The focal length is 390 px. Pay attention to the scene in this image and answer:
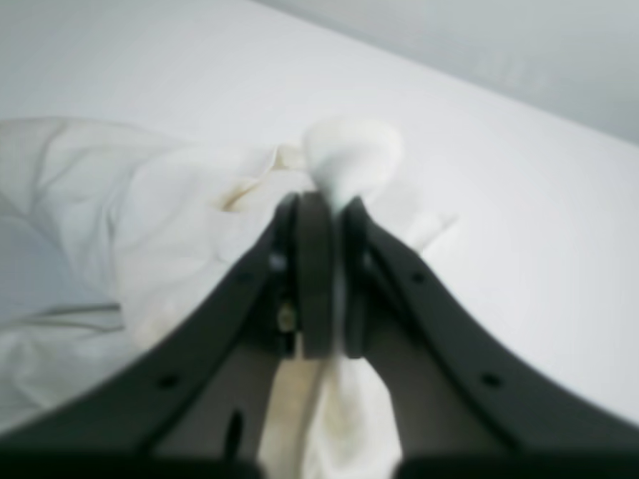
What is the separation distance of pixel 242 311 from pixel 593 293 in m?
0.398

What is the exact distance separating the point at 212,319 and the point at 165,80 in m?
0.483

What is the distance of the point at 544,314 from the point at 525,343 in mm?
37

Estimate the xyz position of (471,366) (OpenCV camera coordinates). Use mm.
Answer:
(24, 20, 60)

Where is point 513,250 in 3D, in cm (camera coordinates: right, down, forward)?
(19.1, 1.1, 38.0)

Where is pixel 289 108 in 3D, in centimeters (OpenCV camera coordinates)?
(-3.5, -15.7, 47.3)

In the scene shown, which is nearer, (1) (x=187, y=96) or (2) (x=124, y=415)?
(2) (x=124, y=415)

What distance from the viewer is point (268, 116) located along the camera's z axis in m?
0.462

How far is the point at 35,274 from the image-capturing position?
33.2 cm

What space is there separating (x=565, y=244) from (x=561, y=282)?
47mm

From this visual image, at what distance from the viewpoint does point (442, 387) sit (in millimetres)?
61

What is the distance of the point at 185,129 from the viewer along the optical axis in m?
0.437

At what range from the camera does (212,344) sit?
0.218 ft

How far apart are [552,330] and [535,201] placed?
14.6 centimetres

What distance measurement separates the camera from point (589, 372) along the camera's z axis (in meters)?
0.325

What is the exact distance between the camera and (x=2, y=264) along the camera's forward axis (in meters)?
0.332

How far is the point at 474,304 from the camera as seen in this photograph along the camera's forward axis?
13.63 inches

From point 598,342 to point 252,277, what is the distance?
0.373 meters

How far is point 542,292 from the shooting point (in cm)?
35.9

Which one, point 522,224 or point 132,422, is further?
point 522,224

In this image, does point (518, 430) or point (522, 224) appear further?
point (522, 224)
